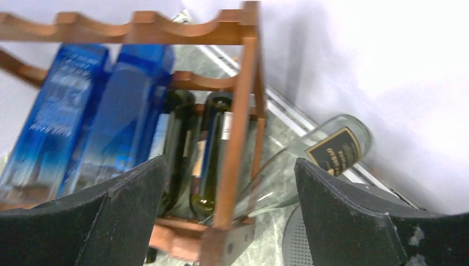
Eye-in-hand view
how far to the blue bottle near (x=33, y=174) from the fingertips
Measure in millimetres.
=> 277
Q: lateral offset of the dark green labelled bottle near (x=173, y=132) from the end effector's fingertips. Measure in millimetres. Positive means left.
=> +107
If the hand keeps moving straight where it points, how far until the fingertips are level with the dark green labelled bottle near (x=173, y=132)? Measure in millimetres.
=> 181
